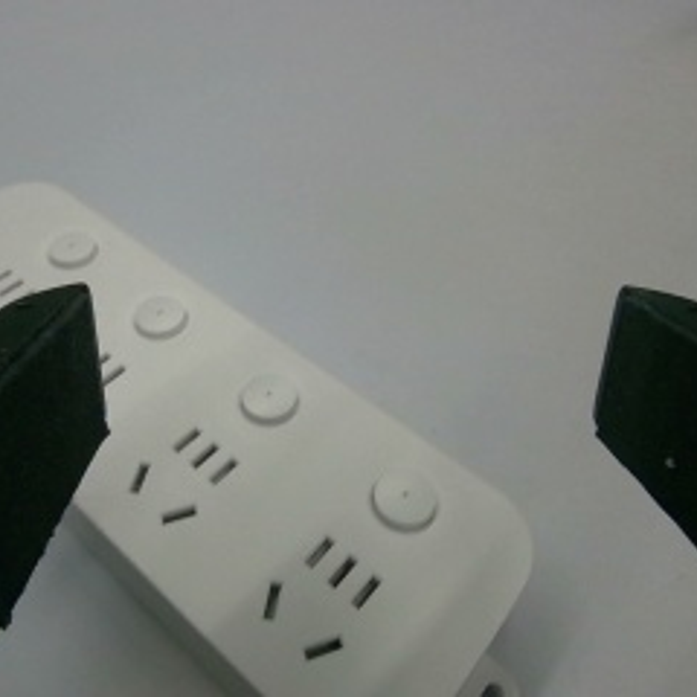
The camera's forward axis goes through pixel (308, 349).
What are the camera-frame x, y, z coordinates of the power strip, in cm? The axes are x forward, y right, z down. (13.9, 0.1, 4.3)
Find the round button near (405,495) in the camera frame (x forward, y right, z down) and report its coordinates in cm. (14.5, 2.2, 3.4)
